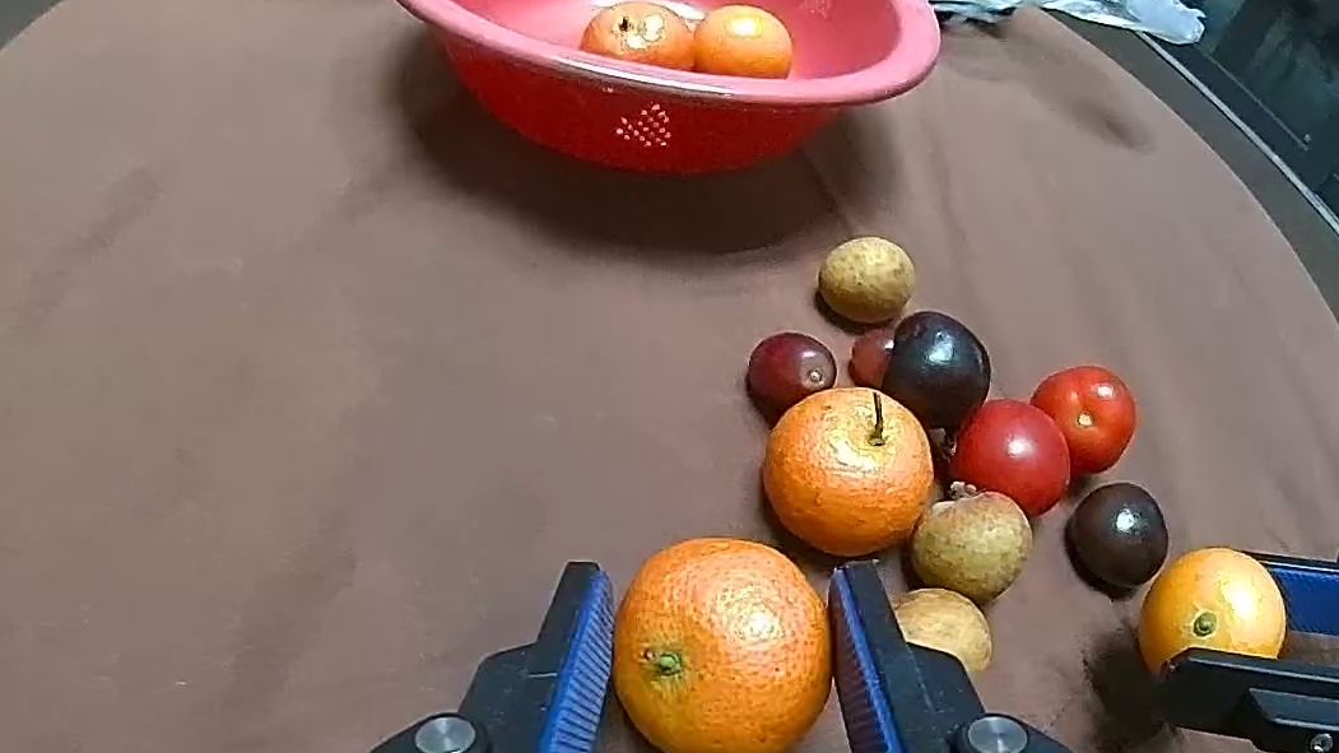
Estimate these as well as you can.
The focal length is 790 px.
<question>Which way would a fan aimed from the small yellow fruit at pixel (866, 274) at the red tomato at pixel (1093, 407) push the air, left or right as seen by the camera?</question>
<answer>right</answer>
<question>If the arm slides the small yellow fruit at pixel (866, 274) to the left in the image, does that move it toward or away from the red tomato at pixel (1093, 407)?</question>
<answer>away from</answer>
